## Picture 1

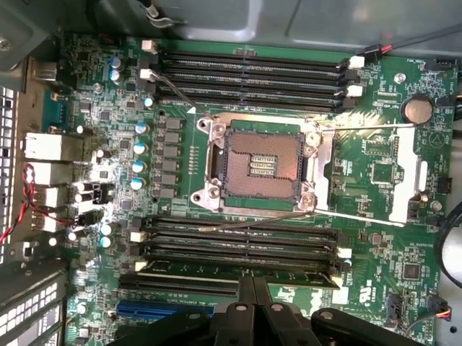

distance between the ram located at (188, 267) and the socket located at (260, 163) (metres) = 0.09
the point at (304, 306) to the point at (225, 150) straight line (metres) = 0.13
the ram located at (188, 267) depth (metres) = 0.20
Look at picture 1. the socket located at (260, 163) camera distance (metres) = 0.22
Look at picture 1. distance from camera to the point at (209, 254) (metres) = 0.22
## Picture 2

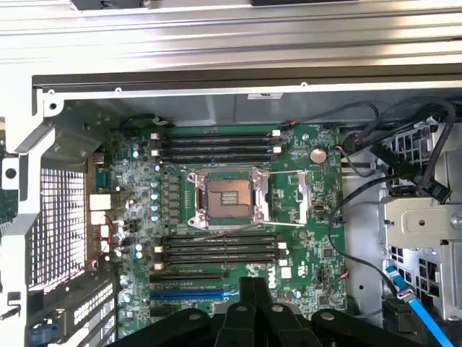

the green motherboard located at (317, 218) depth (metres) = 0.36
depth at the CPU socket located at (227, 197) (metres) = 0.36
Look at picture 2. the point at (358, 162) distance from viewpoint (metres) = 0.38
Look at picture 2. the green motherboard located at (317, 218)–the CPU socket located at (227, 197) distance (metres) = 0.12
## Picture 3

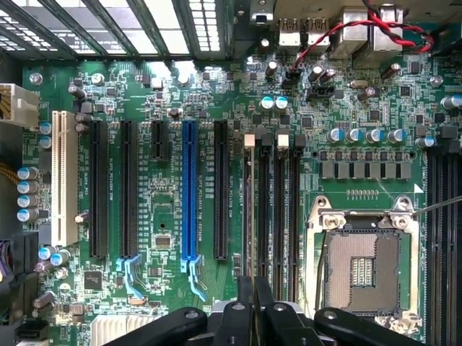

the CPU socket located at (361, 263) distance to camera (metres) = 0.19
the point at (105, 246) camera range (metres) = 0.19
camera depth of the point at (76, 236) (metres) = 0.19
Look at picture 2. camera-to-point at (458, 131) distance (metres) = 0.27
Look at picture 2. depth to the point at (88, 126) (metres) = 0.28
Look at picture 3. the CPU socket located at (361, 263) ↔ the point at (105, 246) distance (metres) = 0.17
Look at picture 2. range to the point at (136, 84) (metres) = 0.21
